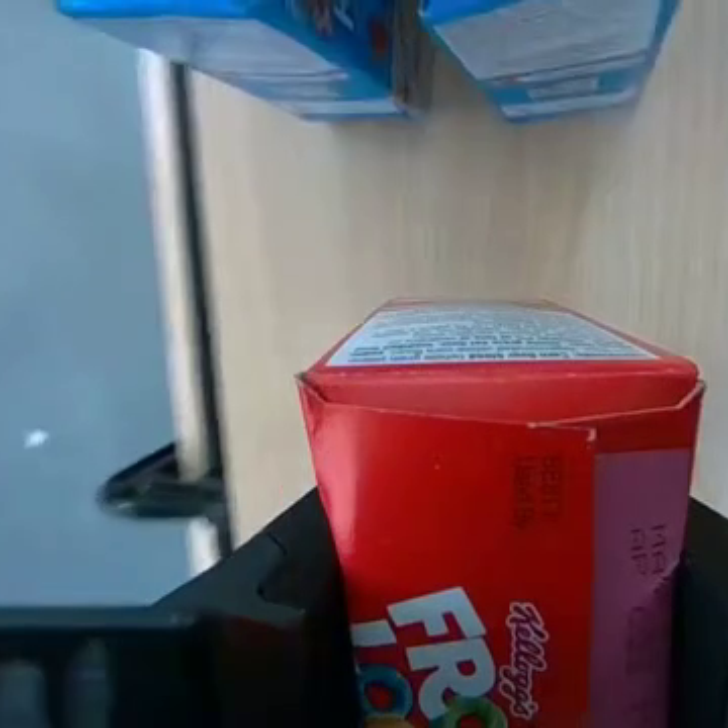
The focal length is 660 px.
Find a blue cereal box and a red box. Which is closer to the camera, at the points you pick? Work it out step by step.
Blue cereal box: pixel (557, 57), depth ≈ 14.2 cm
Red box: pixel (502, 417), depth ≈ 6.2 cm
Depths: 6.2 < 14.2
Closer: red box
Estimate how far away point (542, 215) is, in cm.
21.5
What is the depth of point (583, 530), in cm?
6.4
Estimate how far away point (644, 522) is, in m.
0.07
